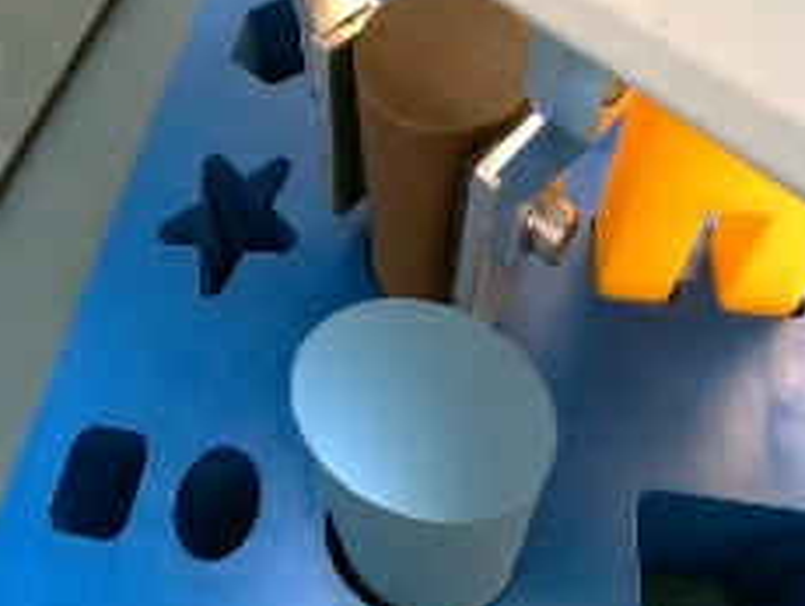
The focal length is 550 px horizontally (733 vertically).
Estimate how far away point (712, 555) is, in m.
0.148
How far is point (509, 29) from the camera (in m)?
0.133
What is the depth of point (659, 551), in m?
0.153
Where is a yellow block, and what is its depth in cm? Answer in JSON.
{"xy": [768, 250], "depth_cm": 13.4}
